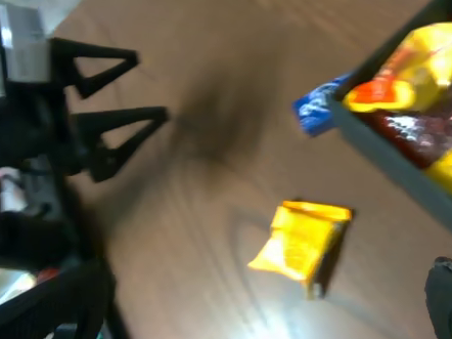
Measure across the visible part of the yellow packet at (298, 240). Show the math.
True size ≈ 6.8 cm
Edges: (282, 273), (318, 203)
Size in the image = √((318 - 282)² + (273 - 203)²) = 79 px
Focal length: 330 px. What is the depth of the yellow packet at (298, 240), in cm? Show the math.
Distance from the camera = focal length · true size / size in the image = 330 · 6.8 / 79 = 28.4 cm
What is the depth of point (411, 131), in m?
0.258
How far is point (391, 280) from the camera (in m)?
0.259
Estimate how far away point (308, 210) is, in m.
0.294
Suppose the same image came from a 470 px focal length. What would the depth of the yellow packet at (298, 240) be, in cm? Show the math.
Distance from the camera = focal length · true size / size in the image = 470 · 6.8 / 79 = 40.5 cm
